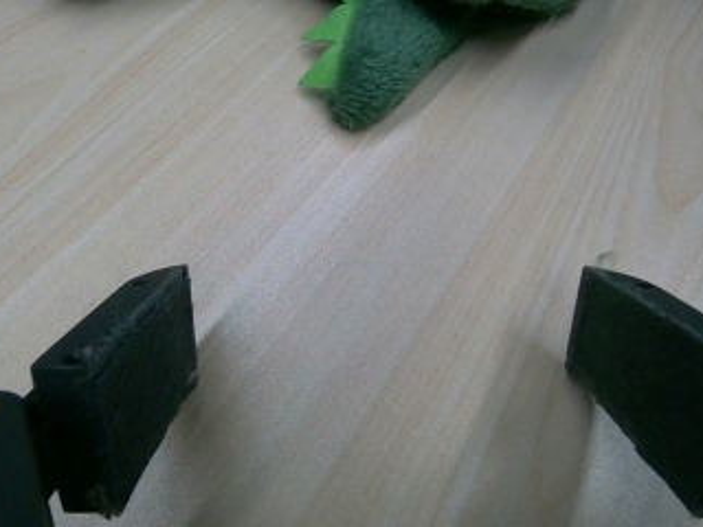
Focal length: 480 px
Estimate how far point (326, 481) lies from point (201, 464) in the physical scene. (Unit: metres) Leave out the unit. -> 0.025
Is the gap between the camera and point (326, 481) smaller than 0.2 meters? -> yes
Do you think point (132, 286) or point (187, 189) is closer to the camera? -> point (132, 286)
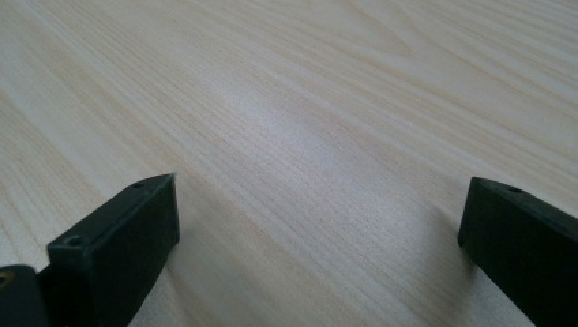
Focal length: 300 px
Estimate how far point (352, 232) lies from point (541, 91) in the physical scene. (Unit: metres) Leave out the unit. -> 0.107
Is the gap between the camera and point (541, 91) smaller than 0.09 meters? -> no
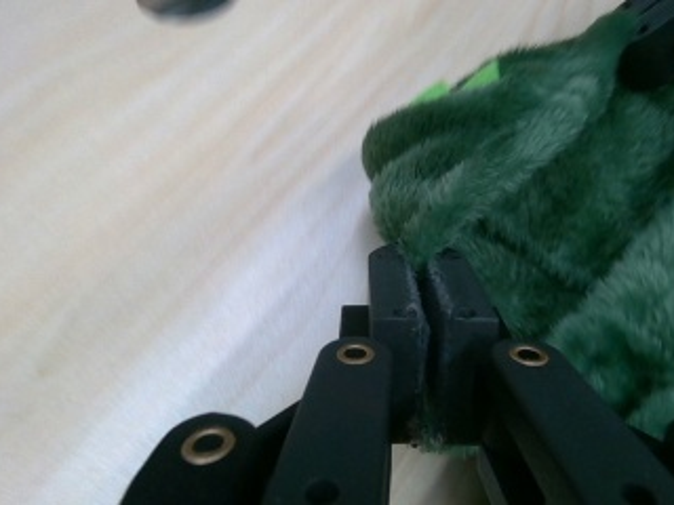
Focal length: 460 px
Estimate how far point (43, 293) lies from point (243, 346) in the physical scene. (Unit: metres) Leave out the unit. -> 0.071
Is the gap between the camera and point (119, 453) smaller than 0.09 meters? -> no
